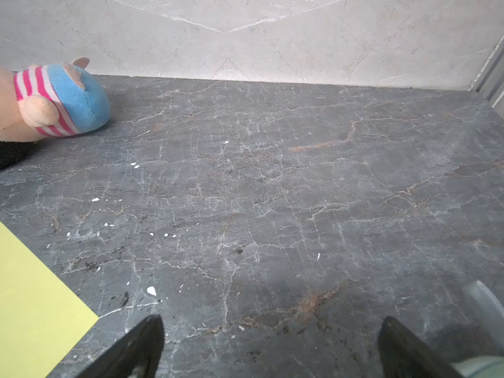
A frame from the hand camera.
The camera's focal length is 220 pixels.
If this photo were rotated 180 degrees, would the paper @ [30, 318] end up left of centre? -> no
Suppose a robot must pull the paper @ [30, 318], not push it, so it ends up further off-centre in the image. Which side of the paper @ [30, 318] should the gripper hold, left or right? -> left
